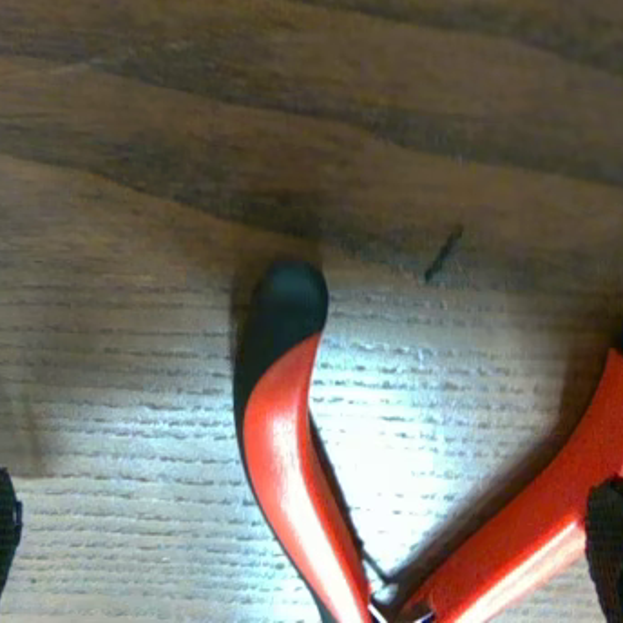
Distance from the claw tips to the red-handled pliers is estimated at 4 centimetres.
